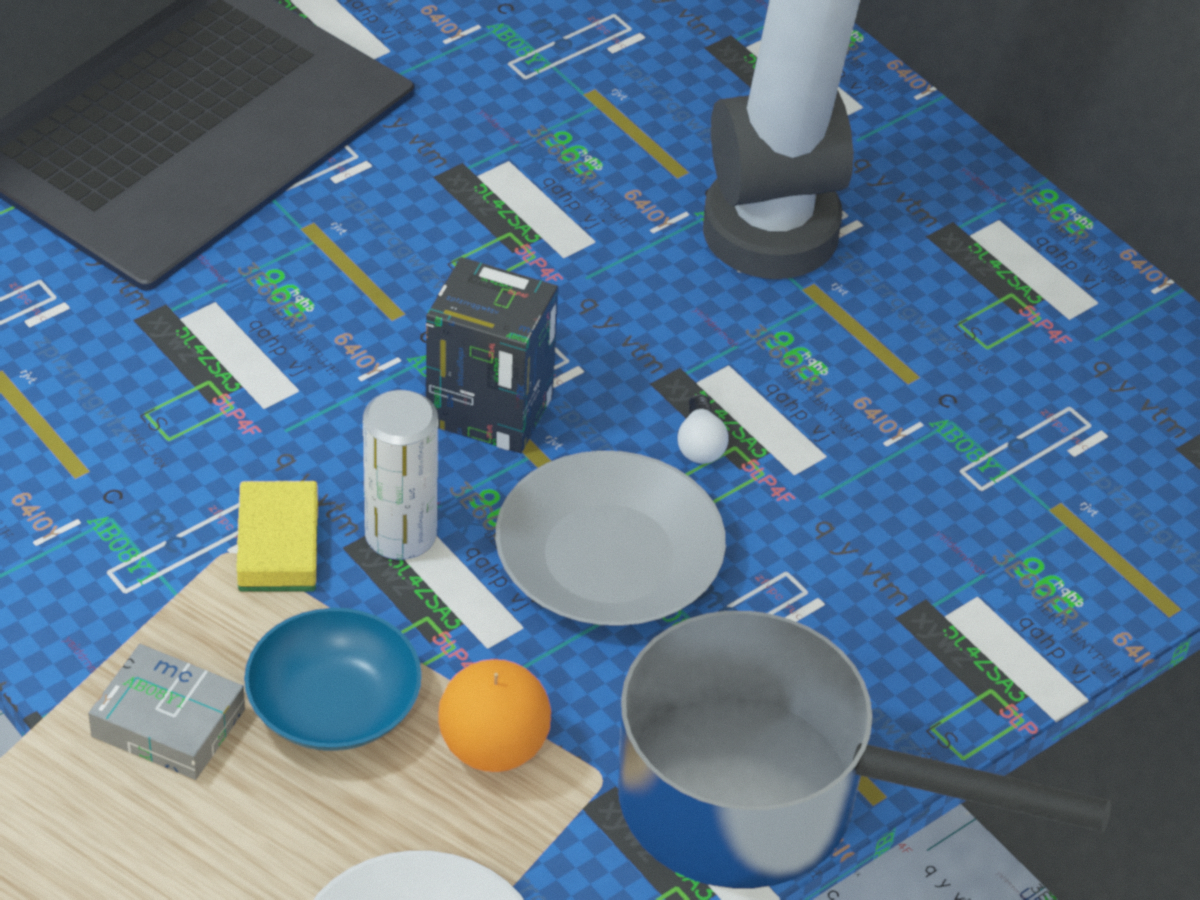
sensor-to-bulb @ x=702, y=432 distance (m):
2.33
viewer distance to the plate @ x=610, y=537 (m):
2.29
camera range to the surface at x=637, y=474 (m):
2.32
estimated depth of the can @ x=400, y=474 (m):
2.20
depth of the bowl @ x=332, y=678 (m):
2.19
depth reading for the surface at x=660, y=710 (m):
2.18
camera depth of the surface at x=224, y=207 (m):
2.50
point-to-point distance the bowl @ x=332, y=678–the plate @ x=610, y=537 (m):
0.24
